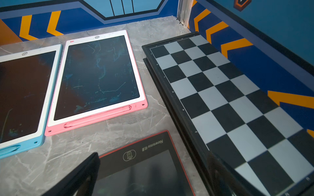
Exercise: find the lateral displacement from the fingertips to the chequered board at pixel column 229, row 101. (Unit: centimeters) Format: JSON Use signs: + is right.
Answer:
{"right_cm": 12.5}
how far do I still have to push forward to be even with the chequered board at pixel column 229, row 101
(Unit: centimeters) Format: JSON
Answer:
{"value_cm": 9.9}
